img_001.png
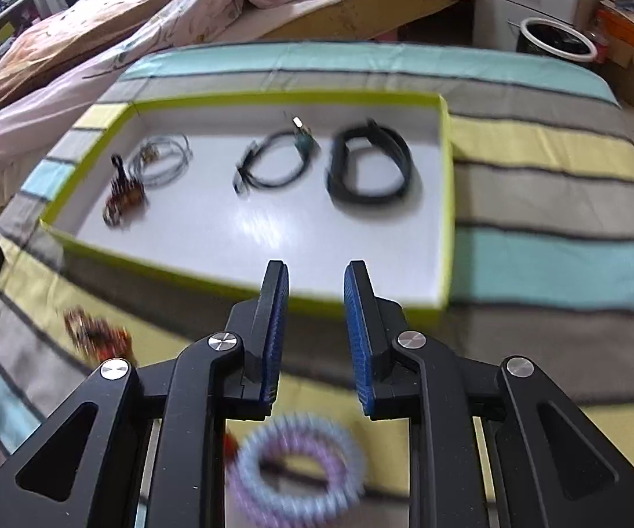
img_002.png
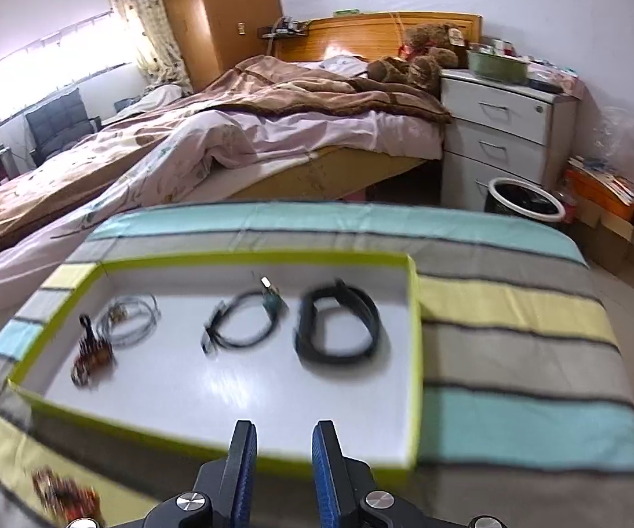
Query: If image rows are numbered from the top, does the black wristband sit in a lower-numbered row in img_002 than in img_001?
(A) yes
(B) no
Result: B
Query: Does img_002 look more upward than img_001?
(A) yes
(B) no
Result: A
